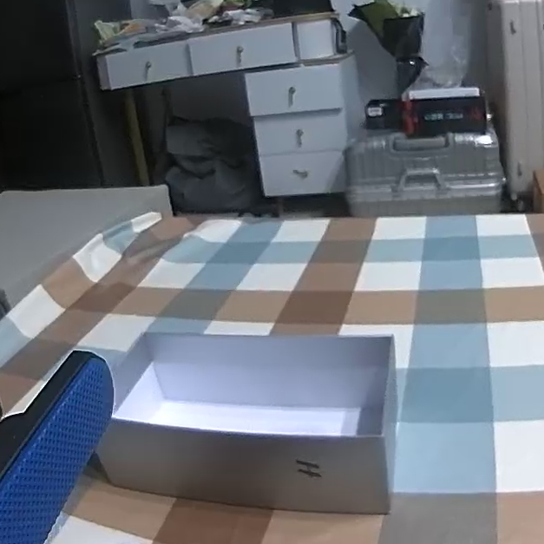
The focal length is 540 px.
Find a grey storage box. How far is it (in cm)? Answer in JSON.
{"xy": [452, 173], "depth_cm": 156.4}
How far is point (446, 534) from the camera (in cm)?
24.6
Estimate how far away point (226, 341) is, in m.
0.35
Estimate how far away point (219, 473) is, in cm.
27.1
